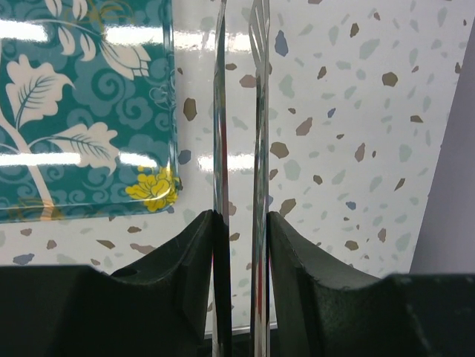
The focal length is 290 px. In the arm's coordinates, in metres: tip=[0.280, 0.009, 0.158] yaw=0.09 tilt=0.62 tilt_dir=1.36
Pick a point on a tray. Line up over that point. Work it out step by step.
Tray: pixel (87, 128)
Spot straight below the gripper: (210, 159)
Error right in the picture ≈ -0.107 m
Error up in the picture ≈ 0.035 m
Picture right, in the arm's axes = (cos(yaw), sin(yaw)) = (cos(0.09), sin(0.09)) = (0.996, 0.090)
Picture up, in the arm's axes = (-sin(yaw), cos(yaw)) = (-0.090, 0.996)
Move = error right × picture right + error up × picture up = -0.107 × (0.996, 0.090) + 0.035 × (-0.090, 0.996) = (-0.110, 0.025) m
New position = tip + move = (0.280, 0.009) + (-0.110, 0.025) = (0.170, 0.034) m
Distance to move = √((-0.110)² + 0.025²) = 0.113 m
Already lined up (within 0.02 m)? 0.113 ≥ 0.02, so no
